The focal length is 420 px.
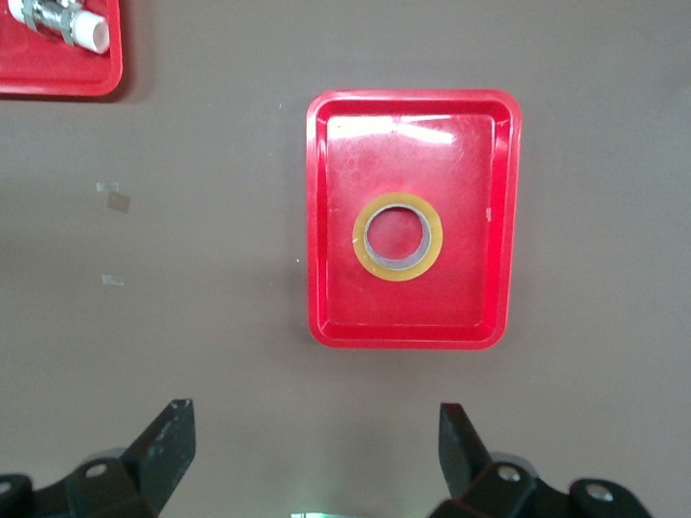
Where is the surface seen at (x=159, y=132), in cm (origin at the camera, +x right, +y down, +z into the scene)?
(-25.1, -17.1, 55.1)

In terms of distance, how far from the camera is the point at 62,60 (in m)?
0.536

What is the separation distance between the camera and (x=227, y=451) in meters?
0.633

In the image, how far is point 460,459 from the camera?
0.390ft

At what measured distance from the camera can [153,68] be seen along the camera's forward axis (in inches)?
21.11

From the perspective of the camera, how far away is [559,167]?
0.539 meters

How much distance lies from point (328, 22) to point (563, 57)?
0.295 meters

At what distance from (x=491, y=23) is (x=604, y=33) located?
0.138 m

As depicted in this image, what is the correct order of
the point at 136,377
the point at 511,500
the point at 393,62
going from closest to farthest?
1. the point at 511,500
2. the point at 393,62
3. the point at 136,377

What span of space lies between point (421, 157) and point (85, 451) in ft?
2.195

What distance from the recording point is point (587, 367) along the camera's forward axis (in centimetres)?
58.6

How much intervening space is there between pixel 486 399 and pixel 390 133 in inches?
15.68

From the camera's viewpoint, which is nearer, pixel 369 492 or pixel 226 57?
pixel 226 57

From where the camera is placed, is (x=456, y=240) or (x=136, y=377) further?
(x=136, y=377)

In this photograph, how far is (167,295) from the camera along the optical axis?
59.2cm

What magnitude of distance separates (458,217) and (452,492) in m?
0.460

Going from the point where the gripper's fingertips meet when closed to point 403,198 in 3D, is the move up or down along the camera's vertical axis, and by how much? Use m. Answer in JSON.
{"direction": "up", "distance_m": 0.141}

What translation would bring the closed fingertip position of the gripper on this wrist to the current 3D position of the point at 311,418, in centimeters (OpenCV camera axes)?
(-4.4, 17.4, 45.4)

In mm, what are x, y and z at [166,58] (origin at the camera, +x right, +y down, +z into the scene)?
(-233, -260, 533)

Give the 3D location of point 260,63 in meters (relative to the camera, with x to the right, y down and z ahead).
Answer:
(-0.112, -0.252, 0.530)

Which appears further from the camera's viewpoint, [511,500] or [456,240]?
[456,240]

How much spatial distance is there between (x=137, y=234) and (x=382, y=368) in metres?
0.392

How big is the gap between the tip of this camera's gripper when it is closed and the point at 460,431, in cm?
5.9

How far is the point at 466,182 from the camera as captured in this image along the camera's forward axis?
0.547m

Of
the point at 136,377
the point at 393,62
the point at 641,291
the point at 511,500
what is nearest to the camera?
the point at 511,500

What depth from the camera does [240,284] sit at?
0.585m

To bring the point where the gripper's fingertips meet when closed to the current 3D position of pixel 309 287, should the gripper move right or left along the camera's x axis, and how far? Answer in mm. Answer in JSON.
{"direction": "left", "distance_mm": 41}
